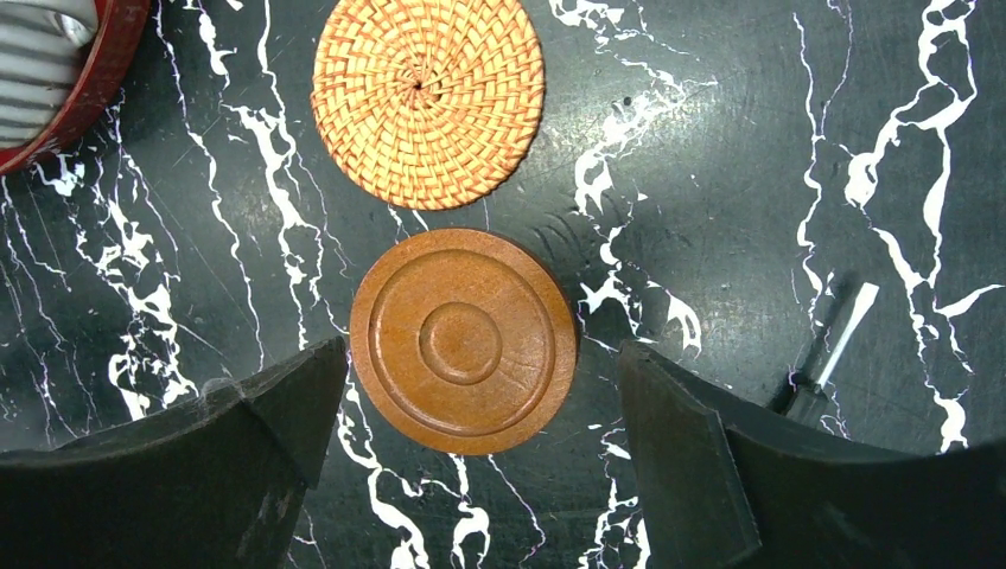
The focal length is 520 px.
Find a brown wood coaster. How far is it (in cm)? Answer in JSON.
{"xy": [463, 332], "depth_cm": 24.2}
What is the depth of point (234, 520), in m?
0.088
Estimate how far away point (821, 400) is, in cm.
20.8
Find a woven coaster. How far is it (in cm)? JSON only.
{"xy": [427, 95], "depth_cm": 22.6}
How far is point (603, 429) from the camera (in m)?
0.245
